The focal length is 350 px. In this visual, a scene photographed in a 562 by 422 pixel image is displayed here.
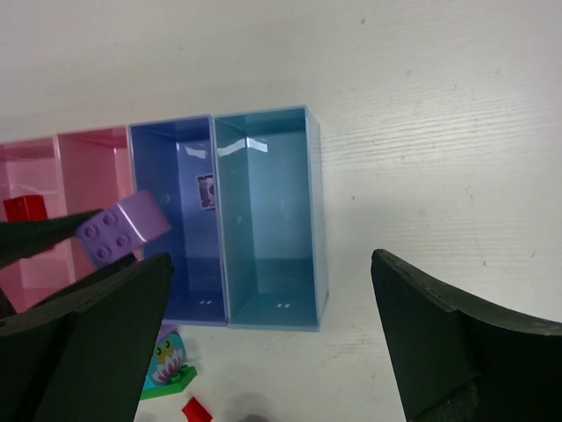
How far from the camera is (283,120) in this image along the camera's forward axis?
28.2cm

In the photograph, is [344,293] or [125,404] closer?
[125,404]

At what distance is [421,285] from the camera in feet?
0.327

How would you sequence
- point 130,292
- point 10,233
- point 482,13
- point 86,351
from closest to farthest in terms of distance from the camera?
point 86,351 → point 130,292 → point 10,233 → point 482,13

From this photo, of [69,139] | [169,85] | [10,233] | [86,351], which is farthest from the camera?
[169,85]

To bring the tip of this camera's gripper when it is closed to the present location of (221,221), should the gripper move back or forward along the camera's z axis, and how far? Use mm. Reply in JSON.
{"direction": "forward", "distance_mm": 122}

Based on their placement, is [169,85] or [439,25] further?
[169,85]

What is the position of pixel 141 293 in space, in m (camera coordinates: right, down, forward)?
(-0.048, 0.027, 0.118)

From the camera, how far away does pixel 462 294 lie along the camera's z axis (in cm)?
9.2

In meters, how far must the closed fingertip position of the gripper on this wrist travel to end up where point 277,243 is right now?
0.185

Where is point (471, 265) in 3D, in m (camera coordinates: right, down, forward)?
(0.163, 0.045, 0.298)

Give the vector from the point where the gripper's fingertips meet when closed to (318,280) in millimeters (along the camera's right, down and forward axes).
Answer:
(32, 31, 111)

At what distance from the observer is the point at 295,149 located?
321mm

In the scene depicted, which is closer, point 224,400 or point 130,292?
point 130,292

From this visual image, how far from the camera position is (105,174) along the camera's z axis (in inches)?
13.86

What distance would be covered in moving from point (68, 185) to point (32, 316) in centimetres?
26.6

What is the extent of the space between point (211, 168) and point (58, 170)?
0.133 m

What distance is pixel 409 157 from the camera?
0.990 ft

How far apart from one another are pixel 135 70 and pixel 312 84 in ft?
0.607

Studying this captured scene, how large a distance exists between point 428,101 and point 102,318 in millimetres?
292

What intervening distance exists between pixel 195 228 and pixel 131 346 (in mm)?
247

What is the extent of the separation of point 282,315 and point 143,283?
0.182m

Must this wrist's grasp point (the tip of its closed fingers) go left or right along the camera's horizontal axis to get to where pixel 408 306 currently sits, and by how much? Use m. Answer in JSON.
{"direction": "right", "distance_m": 0.043}

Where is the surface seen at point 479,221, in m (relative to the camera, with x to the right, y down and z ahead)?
(0.167, 0.007, 0.294)

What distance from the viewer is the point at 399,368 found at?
0.115 m

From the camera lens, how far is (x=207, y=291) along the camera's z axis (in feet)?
1.160

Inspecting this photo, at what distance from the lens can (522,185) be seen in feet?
0.930
